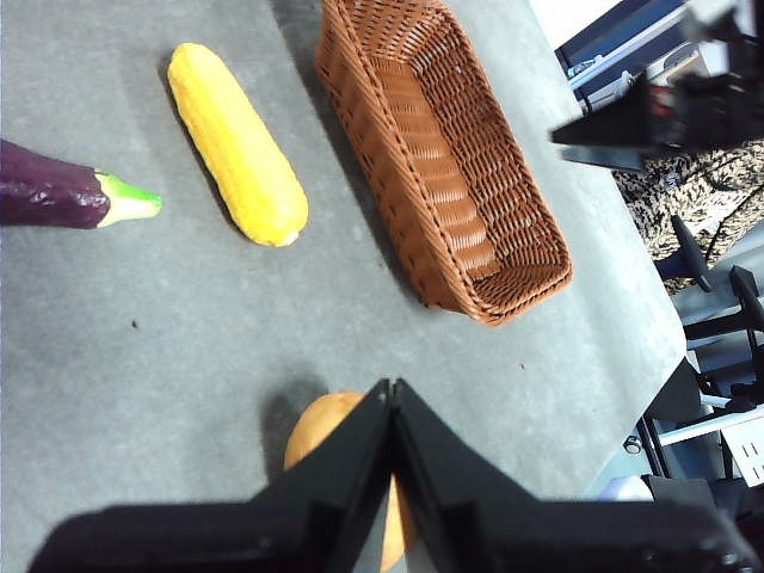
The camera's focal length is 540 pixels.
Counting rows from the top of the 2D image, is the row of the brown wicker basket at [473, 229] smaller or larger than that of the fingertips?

smaller

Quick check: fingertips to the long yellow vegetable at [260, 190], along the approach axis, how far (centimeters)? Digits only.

19.6

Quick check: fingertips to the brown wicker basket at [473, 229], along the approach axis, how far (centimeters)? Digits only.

38.3

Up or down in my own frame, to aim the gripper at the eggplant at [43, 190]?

up

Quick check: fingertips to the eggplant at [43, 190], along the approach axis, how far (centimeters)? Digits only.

12.2

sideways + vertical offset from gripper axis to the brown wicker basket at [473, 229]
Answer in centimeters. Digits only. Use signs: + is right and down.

[7.8, 5.6]

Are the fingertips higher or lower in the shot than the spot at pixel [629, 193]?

lower

